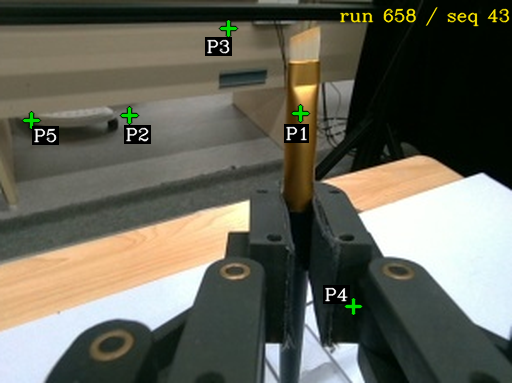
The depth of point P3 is 133 cm.
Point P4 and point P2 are 198 cm apart.
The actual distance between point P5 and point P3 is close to 94 cm.
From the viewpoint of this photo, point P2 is 189 cm away.
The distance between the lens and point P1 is 9 cm.
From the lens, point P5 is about 158 cm away.
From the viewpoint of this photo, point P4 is 8 cm away.
